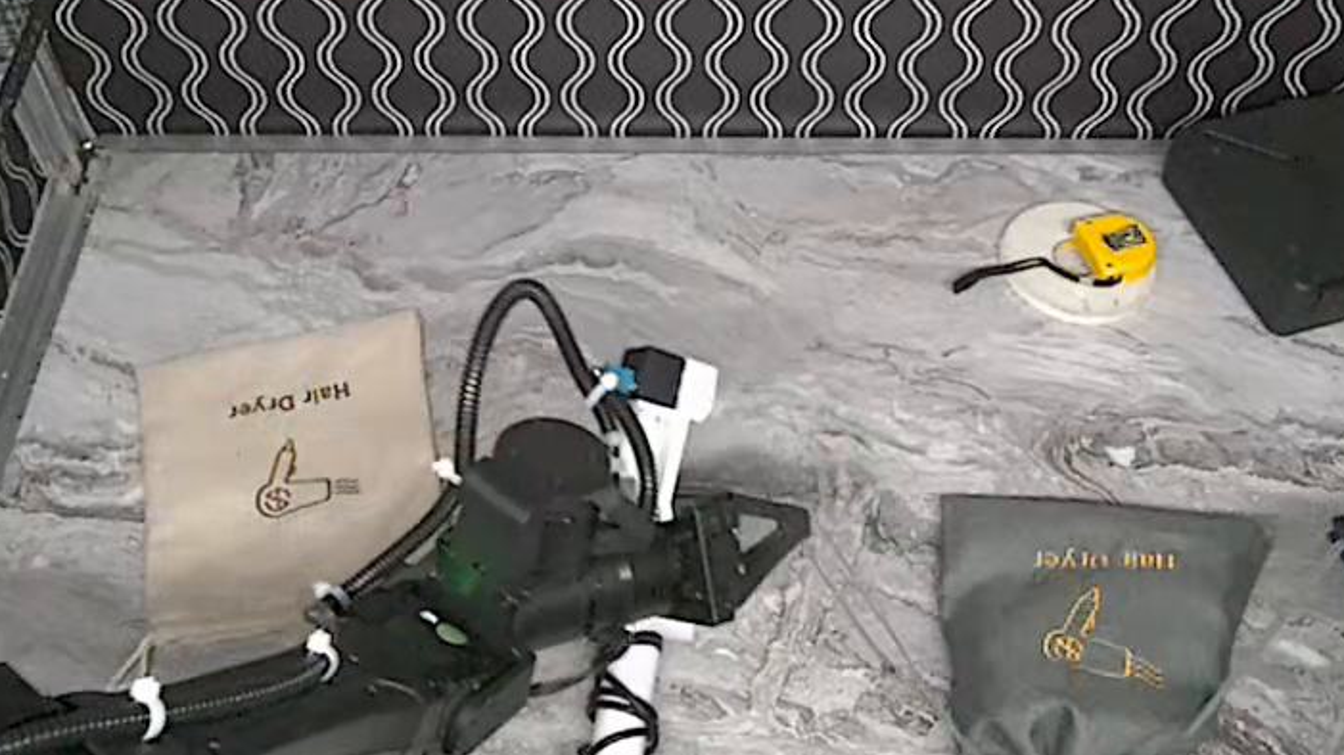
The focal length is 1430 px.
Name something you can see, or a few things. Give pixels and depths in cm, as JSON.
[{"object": "yellow tape measure", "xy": [1118, 248], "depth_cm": 112.8}, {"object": "white round coaster", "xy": [1042, 230], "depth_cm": 116.8}]
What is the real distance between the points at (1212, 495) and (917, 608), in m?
0.235
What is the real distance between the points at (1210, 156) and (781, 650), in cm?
53.6
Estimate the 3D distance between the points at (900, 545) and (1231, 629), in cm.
21.8
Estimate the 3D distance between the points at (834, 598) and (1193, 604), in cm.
22.8
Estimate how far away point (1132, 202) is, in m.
1.193
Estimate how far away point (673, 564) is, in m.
0.746
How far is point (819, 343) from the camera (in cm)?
110.2
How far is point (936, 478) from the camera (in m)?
1.042
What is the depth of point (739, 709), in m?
0.918
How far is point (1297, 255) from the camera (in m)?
1.084
